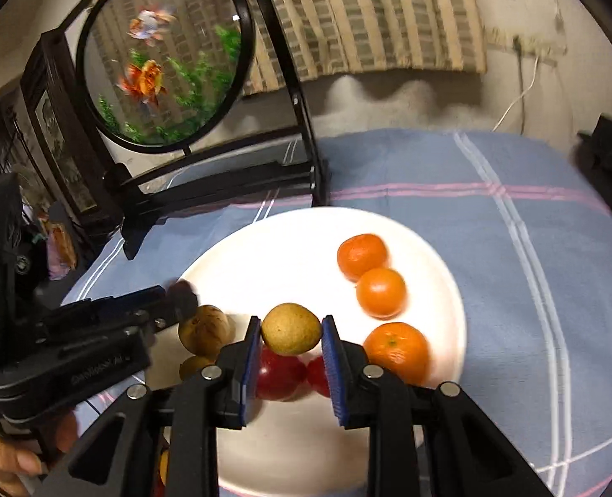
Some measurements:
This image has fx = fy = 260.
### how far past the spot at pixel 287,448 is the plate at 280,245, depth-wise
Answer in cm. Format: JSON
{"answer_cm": 13.3}

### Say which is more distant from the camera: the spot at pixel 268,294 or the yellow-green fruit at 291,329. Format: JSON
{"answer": "spot at pixel 268,294"}

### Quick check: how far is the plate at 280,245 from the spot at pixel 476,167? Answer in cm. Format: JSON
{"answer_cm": 27.4}

